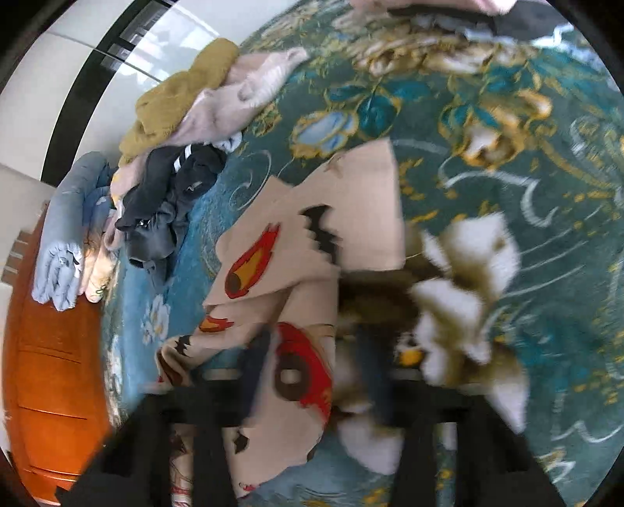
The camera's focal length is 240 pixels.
1. Report the depth value at the rug near (507, 194).
about 8.9 cm
2. I need to know which is nearer the camera, the spot at (421, 122) or the spot at (472, 263).
the spot at (472, 263)
3. Judging by depth only, is the spot at (357, 422) nearer to the viewer than the spot at (345, 62)? Reply YES or NO.
YES
4. Please tell me the depth of the spot at (448, 119) as seen from the camera.
about 11.6 cm
